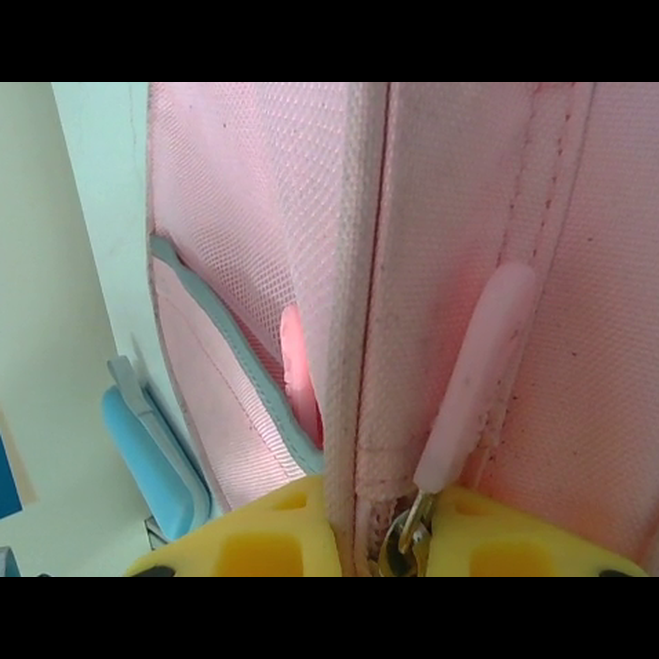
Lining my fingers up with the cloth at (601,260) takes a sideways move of 0.034 metres to the right.
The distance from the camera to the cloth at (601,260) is 0.087 metres.
